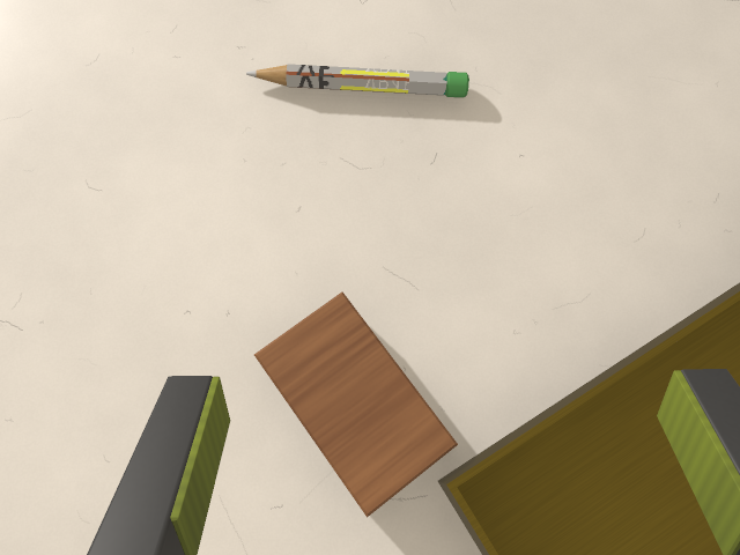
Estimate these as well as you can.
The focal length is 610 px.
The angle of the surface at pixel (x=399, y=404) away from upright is 90 deg.
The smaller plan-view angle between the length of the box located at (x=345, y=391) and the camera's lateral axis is 53 deg.
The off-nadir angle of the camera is 16 deg.
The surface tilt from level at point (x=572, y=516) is 0 deg.
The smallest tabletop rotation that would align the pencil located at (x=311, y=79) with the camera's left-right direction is 3 deg.
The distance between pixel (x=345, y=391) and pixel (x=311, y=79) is 0.121 metres.
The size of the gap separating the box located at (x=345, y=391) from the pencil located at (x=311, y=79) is 0.084 metres.
